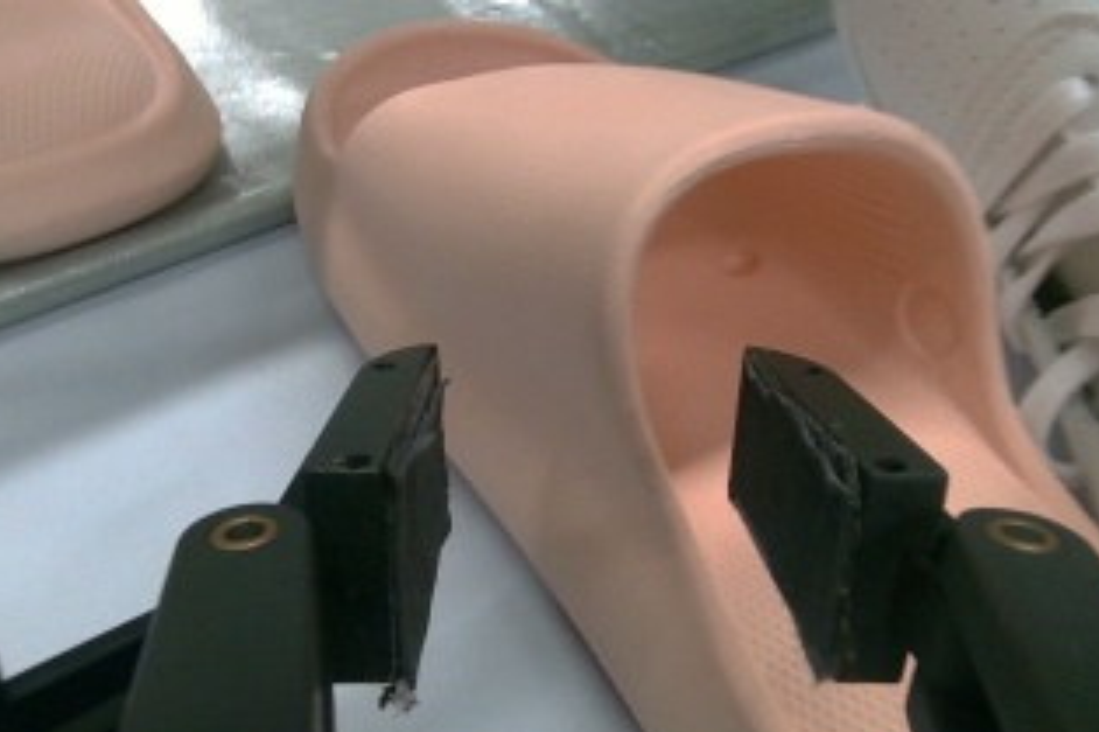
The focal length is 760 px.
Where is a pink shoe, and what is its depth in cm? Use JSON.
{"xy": [589, 218], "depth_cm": 10.6}
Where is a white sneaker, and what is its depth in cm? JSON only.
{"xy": [1097, 103], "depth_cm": 14.3}
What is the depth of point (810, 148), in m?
0.109
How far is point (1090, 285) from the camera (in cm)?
14.9
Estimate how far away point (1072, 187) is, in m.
0.149
